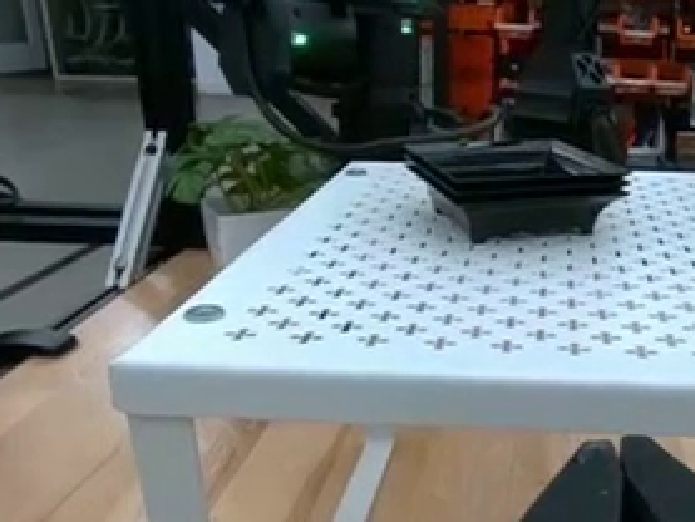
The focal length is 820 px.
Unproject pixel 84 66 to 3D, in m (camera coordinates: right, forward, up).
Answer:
(-1.172, 4.187, 0.886)

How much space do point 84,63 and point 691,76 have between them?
9.980 ft

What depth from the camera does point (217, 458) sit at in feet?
1.467

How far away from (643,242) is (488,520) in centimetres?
16.7

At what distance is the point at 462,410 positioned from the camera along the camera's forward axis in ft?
0.619

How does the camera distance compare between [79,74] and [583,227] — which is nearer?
[583,227]

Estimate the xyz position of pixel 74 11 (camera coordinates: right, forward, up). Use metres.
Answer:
(-1.193, 4.135, 1.120)

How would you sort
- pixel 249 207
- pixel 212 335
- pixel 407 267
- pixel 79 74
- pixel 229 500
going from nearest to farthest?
pixel 212 335 < pixel 407 267 < pixel 229 500 < pixel 249 207 < pixel 79 74

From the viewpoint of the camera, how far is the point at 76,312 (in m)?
0.650

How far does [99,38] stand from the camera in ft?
13.647

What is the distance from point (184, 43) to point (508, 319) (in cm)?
63.4

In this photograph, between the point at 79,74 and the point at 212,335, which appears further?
the point at 79,74

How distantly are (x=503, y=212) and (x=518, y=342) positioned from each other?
10.4 cm

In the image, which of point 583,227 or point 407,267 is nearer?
point 407,267

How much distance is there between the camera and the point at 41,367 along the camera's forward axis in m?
0.565

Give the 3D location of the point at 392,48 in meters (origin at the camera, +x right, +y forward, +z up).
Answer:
(0.032, 0.542, 0.136)

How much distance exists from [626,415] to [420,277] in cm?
9.1

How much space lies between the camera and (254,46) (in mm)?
515

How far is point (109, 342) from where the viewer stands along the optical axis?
1.962ft

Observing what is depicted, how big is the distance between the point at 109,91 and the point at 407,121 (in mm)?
3858

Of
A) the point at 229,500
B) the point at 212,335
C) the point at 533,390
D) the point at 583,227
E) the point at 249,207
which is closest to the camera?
the point at 533,390

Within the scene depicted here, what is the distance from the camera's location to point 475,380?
0.186 metres

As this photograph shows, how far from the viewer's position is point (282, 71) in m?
0.506
